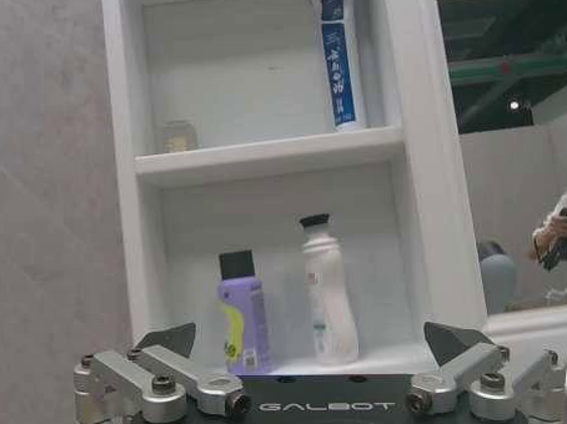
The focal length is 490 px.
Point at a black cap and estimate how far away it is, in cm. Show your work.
Location: (235, 263)
Endpoints: (220, 267), (252, 262)
Size in the image = √((252 − 220)² + (267 − 262)²) = 32 px
True size ≈ 3.3 cm
Depth = focal length × true size / size in the image = 490 × 3.3 / 32 = 50.5 cm
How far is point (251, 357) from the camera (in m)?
0.475
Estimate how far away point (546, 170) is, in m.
0.510
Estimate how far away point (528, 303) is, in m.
0.486
